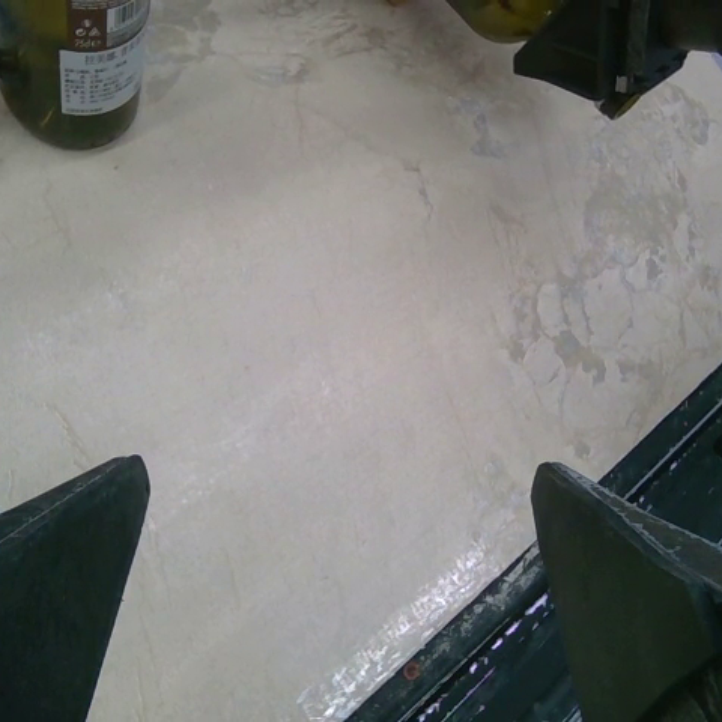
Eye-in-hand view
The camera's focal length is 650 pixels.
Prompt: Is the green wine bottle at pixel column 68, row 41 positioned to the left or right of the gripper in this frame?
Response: Left

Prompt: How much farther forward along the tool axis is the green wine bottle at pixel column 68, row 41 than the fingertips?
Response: 0.227 metres

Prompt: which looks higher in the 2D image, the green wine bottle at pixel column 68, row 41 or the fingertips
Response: The green wine bottle at pixel column 68, row 41

